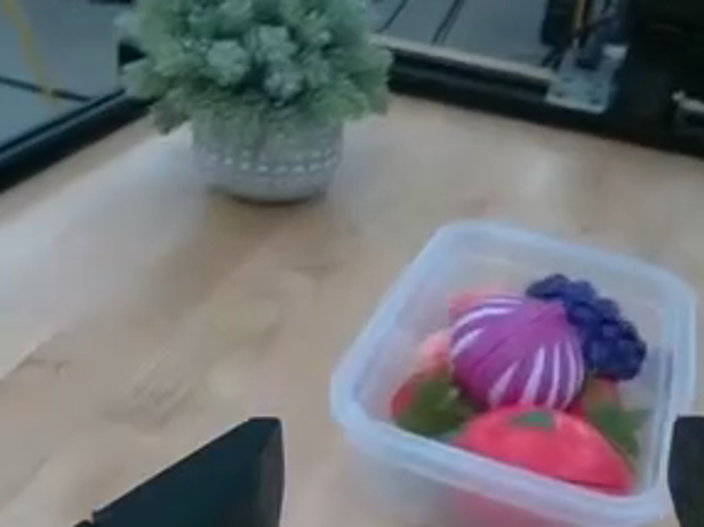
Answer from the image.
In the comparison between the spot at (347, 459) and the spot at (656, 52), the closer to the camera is the spot at (347, 459).
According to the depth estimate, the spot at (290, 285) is 0.426 m from the camera.
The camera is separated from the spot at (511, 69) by 0.737 m.
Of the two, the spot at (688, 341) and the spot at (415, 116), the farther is the spot at (415, 116).
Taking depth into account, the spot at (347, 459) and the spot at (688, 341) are 0.145 m apart.
